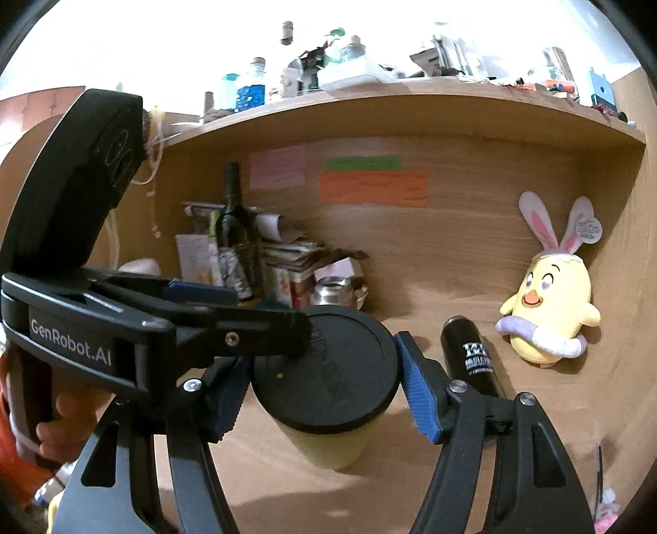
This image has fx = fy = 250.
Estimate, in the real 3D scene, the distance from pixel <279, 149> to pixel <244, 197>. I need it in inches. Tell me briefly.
That's roughly 5.8 inches.
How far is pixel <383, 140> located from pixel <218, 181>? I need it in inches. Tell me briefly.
It comes to 15.5 inches.
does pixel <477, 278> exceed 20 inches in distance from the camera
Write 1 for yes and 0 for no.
0
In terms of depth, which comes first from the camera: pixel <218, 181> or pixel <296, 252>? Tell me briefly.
I'd say pixel <296, 252>.
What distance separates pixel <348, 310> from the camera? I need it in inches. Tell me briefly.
I'd say 4.8 inches.
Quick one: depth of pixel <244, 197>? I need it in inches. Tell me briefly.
I'd estimate 22.6 inches.
